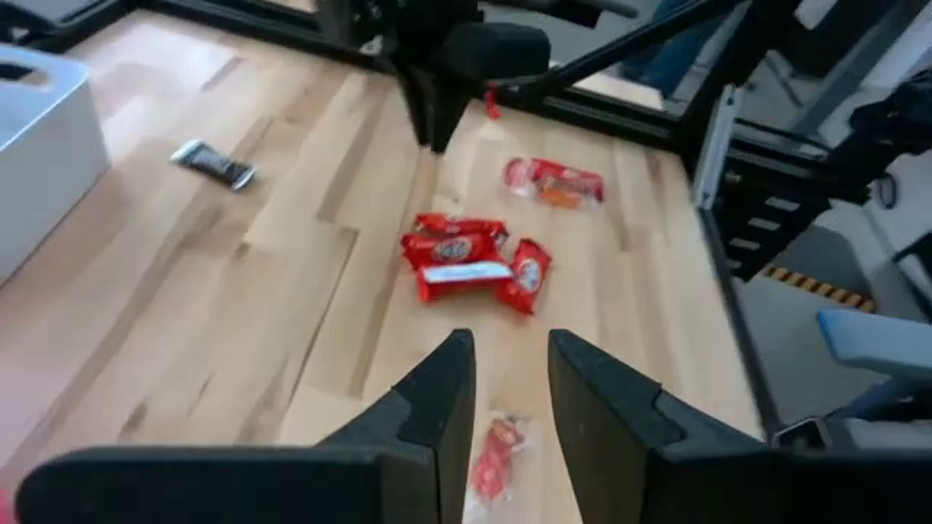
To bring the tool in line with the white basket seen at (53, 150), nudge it left.
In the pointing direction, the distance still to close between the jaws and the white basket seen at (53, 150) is 24.3 cm.
